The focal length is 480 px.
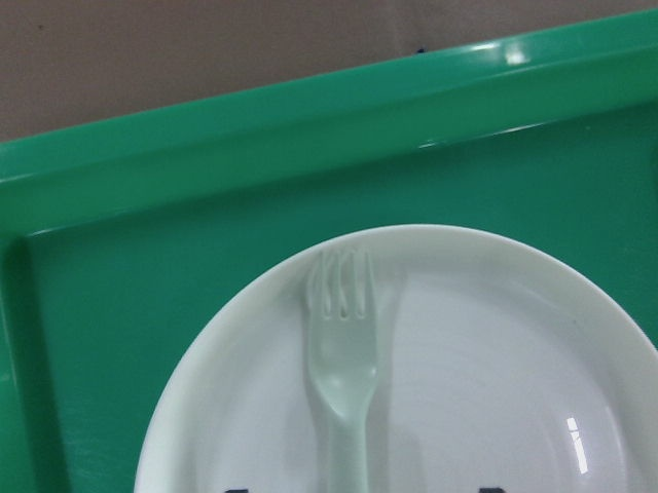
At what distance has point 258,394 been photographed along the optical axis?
16.6 cm

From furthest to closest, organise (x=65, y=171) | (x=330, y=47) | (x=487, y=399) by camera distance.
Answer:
(x=330, y=47) → (x=487, y=399) → (x=65, y=171)

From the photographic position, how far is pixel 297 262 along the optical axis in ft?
0.523

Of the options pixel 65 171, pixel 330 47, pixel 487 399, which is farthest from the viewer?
pixel 330 47

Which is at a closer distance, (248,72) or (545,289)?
(545,289)

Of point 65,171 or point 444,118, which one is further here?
point 444,118

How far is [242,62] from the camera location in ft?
0.615

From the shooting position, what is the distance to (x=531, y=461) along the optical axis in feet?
0.544

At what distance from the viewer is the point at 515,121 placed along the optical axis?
7.14 inches

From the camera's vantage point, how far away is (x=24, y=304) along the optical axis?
6.82 inches

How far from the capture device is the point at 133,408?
0.171 m

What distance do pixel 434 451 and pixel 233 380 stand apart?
0.074m

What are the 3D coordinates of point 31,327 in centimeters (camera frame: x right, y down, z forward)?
(-10.8, 2.8, 17.3)

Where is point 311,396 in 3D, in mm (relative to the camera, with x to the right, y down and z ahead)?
(-6, 51, 166)

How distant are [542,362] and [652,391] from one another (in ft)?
0.118

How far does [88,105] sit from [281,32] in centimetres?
8.0

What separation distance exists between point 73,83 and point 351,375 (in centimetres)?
15.3

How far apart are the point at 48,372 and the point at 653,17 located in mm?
242

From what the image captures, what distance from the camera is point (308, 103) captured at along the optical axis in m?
0.151

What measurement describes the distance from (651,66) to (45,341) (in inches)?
9.34

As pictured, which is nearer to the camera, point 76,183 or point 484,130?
point 76,183

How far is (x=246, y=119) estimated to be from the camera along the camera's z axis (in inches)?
5.91

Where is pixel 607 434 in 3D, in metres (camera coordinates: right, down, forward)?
(0.096, 0.065, 0.165)
